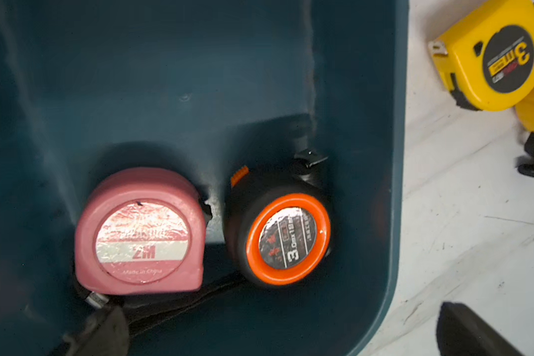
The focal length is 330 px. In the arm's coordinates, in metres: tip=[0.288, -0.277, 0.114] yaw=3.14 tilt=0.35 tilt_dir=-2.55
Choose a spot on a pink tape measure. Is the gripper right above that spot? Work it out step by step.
Pink tape measure: at (139, 233)
Spot straight below the gripper: (223, 193)
Error right in the picture ≈ -0.040 m
Error up in the picture ≈ -0.010 m
Picture right, in the arm's axes = (cos(yaw), sin(yaw)) = (cos(3.14), sin(3.14)) = (-1.000, 0.002)
Picture up, in the arm's axes = (-sin(yaw), cos(yaw)) = (-0.002, -1.000)
Move = error right × picture right + error up × picture up = -0.040 × (-1.000, 0.002) + (-0.010) × (-0.002, -1.000) = (0.040, 0.010) m
Target = tip + move = (0.288, -0.277) + (0.040, 0.010) = (0.328, -0.267) m
Distance to move = √(0.040² + 0.010²) = 0.041 m
Lined up (within 0.02 m)? 0.041 ≥ 0.02, so no
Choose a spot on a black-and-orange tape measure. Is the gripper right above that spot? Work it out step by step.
Black-and-orange tape measure: at (279, 233)
Spot straight below the gripper: (223, 193)
Error right in the picture ≈ 0.021 m
Error up in the picture ≈ -0.011 m
Picture right, in the arm's axes = (cos(yaw), sin(yaw)) = (cos(3.14), sin(3.14)) = (-1.000, 0.002)
Picture up, in the arm's axes = (-sin(yaw), cos(yaw)) = (-0.002, -1.000)
Move = error right × picture right + error up × picture up = 0.021 × (-1.000, 0.002) + (-0.011) × (-0.002, -1.000) = (-0.021, 0.011) m
Target = tip + move = (0.288, -0.277) + (-0.021, 0.011) = (0.267, -0.266) m
Distance to move = √((-0.021)² + 0.011²) = 0.024 m
Lined up (within 0.02 m)? 0.024 ≥ 0.02, so no
